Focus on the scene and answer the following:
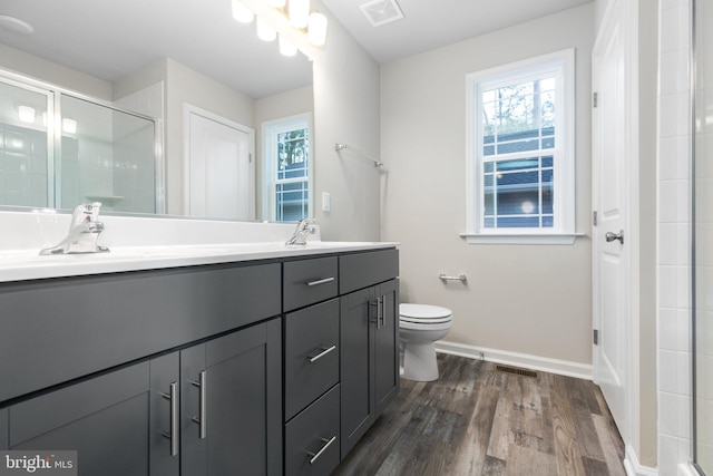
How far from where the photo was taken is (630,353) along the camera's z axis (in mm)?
1303

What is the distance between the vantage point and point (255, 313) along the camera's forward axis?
0.86m

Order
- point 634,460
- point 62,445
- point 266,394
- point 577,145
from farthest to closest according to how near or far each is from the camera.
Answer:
point 577,145
point 634,460
point 266,394
point 62,445

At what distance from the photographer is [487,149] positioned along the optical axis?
97.1 inches

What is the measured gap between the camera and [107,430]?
58cm

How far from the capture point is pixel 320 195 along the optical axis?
79.2 inches

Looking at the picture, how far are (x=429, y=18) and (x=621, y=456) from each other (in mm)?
2618

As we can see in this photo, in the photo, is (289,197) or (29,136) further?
(289,197)

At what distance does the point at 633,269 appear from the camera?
127 centimetres

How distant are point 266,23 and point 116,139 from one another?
104cm

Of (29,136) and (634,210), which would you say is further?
(634,210)

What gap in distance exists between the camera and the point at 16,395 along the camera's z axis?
475 mm

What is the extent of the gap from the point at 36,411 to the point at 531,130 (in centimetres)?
273

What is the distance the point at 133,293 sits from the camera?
0.61 metres

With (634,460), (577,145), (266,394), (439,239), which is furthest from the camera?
(439,239)

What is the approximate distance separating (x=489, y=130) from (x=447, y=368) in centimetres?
177

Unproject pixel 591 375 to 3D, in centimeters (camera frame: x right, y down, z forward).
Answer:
(150, 88, 209)

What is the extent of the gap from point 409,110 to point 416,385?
6.79 feet

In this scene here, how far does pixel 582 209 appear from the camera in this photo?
6.93 feet

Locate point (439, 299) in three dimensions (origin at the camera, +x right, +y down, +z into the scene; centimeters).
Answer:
(66, 48, 257)

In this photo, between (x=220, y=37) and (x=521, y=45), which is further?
(x=521, y=45)

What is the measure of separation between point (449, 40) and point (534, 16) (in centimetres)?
56

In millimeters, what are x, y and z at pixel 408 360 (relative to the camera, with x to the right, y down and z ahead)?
(336, 794, 2113)
